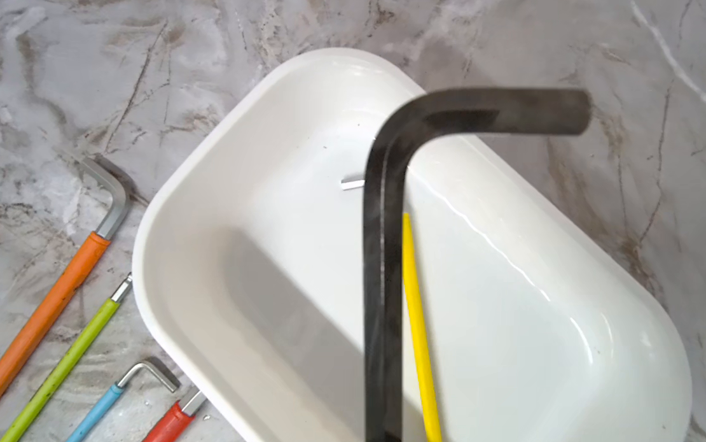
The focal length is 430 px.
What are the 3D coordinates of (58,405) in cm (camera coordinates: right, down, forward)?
(-17.4, 10.3, 26.7)

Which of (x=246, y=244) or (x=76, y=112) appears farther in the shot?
(x=76, y=112)

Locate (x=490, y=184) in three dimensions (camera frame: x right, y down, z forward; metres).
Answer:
(0.073, -0.018, 0.222)

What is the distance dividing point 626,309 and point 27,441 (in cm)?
34.1

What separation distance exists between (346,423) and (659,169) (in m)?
0.237

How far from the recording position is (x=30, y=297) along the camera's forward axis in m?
0.281

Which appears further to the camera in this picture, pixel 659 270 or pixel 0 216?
pixel 0 216

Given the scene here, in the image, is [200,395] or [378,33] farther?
[378,33]

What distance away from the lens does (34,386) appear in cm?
27.1

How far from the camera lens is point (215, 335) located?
0.236 meters

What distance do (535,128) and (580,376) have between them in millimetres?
199

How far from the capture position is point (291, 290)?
261mm

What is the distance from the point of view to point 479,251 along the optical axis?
24.9 centimetres

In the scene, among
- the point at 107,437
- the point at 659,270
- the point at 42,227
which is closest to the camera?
the point at 659,270

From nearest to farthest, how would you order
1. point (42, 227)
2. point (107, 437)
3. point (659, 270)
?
point (659, 270), point (107, 437), point (42, 227)

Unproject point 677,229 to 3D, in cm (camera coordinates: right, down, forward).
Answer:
(19.6, 0.5, 24.3)

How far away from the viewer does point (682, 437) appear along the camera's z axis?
16.7 cm

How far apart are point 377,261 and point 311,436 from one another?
0.182m

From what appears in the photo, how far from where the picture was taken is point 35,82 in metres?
0.307

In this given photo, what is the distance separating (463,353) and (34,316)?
0.254 meters

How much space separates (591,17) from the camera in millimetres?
272

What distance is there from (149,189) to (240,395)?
147 millimetres

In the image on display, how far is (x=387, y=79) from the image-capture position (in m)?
0.224
